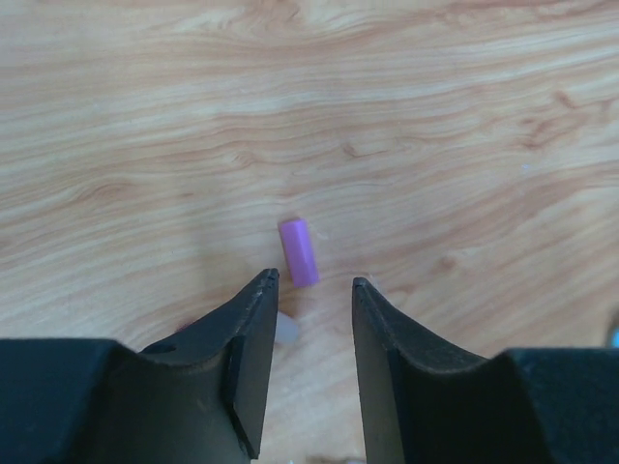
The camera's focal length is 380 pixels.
Does the purple cap @ (299, 251) fall at a range of less than 12 cm from the camera? True or false?
false
What's the depth to the spot at (331, 236) (cm)? Tell me briefly.
19.0 cm from the camera.
Along the viewing direction, how far away is the spot at (477, 18) (cm)? Answer in a sentence.
It's 22.3 cm away.
What depth would a depth sensor at the camera report for the spot at (322, 406) (cm)? Tell me briefly.
Close to 18.6 cm.
